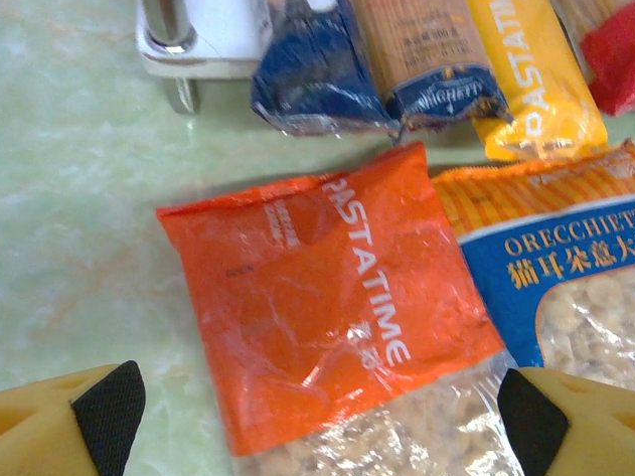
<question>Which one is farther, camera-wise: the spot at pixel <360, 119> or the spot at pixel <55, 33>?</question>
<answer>The spot at pixel <55, 33></answer>
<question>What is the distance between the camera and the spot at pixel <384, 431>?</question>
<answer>20.5 cm</answer>
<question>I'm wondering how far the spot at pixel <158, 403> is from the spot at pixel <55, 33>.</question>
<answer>29.4 cm</answer>
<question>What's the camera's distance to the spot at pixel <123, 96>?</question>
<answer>30.1 cm</answer>
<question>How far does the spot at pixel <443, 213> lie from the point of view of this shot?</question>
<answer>27.0 cm</answer>
